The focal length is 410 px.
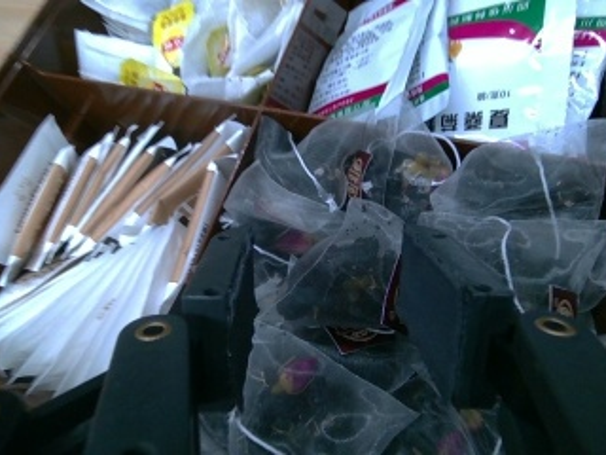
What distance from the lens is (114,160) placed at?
0.613 feet

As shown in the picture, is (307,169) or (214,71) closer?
(307,169)

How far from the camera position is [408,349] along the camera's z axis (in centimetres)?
12.7

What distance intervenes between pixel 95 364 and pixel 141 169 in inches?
3.22

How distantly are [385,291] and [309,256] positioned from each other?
0.086 ft

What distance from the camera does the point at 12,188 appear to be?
0.179 meters

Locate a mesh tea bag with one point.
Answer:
[338,272]

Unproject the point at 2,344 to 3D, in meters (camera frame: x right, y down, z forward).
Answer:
(-0.106, 0.041, 0.142)

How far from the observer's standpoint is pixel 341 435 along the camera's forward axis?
120 mm

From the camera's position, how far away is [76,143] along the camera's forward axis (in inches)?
7.91

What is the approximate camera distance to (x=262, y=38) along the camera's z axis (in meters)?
0.183

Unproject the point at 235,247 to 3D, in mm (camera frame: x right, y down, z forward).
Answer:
(-15, 4, 92)

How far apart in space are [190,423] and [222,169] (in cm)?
11.6

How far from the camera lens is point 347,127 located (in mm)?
146

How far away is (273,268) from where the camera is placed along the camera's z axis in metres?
0.140

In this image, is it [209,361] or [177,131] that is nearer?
[209,361]

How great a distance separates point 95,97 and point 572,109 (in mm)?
203

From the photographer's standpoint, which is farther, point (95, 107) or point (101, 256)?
point (95, 107)
